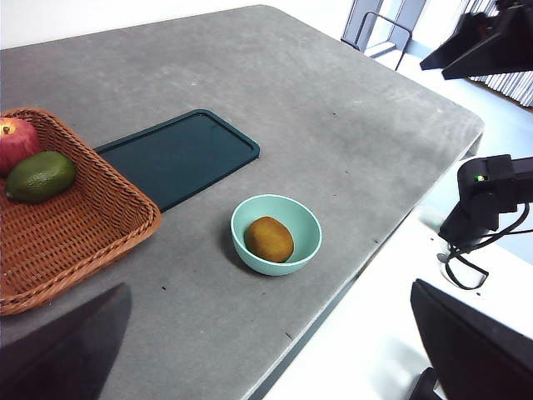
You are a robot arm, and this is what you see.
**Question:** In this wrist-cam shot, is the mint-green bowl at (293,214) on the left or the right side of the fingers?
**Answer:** Confirmed: right.

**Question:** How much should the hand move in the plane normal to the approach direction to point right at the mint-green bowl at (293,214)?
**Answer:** The gripper should go 2.9 centimetres right and 13.6 centimetres down.

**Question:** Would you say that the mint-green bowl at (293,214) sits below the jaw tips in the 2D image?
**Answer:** No.

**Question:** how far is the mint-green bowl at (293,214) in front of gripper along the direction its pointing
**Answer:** 39.2 centimetres more.

